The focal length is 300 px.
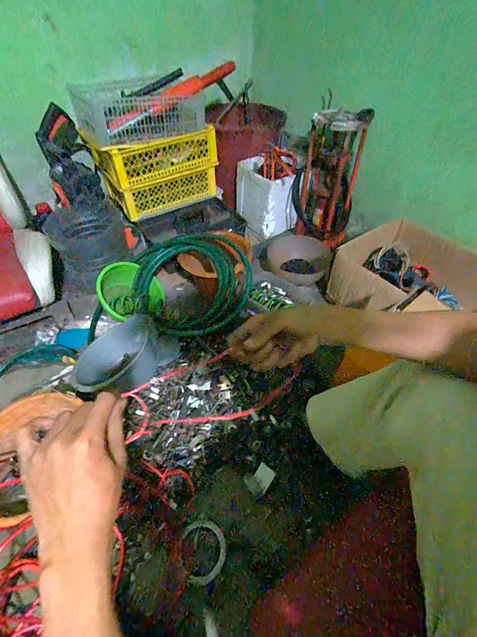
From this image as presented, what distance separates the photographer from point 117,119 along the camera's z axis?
96.8 centimetres

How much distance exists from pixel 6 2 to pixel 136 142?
0.469m

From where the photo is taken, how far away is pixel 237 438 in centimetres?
74.2

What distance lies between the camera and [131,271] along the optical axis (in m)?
0.973

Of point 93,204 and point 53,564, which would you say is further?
point 93,204

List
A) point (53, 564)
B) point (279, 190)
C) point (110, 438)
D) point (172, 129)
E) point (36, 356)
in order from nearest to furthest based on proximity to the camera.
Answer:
point (53, 564) → point (110, 438) → point (36, 356) → point (172, 129) → point (279, 190)

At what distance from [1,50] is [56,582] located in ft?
4.584

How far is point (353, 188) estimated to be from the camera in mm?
908

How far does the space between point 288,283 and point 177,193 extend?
0.583 metres

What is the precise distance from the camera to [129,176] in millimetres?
1061

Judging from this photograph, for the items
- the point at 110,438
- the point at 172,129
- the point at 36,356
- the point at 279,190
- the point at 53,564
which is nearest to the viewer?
the point at 53,564

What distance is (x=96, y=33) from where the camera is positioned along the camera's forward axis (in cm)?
91.1

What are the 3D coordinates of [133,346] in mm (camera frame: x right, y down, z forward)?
(-315, 83, 902)

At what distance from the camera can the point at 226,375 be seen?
0.847 meters

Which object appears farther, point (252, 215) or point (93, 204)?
point (252, 215)

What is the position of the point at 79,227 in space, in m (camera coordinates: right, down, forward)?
(-0.572, -0.326, 1.076)

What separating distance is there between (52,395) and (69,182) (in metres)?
0.741

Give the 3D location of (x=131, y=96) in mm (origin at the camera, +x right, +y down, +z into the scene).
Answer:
(-325, -675, 912)

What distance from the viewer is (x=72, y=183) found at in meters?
1.033

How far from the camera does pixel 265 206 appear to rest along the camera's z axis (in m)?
1.208

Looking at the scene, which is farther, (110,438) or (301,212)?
(301,212)

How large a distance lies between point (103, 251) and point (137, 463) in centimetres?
76.6

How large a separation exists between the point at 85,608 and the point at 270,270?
94.3 cm
